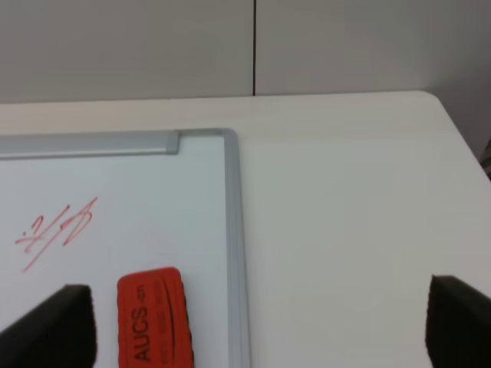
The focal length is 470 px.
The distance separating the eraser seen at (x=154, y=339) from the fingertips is 0.271m.
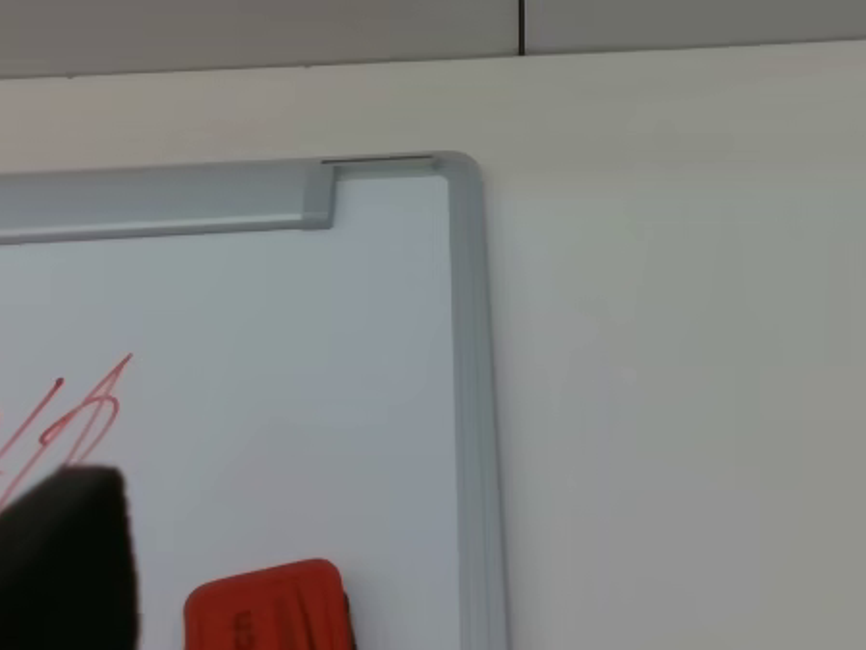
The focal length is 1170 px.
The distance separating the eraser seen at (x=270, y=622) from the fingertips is 0.311m.
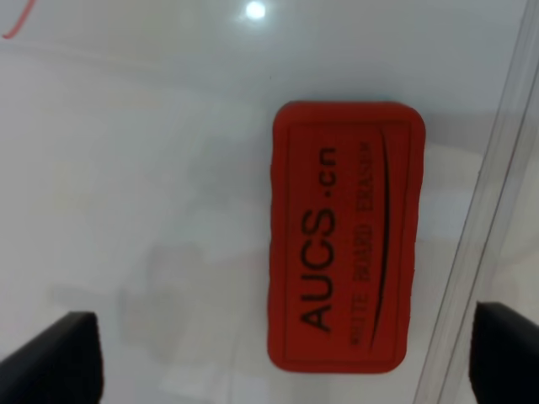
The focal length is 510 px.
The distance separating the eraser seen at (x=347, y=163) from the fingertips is 0.095m.
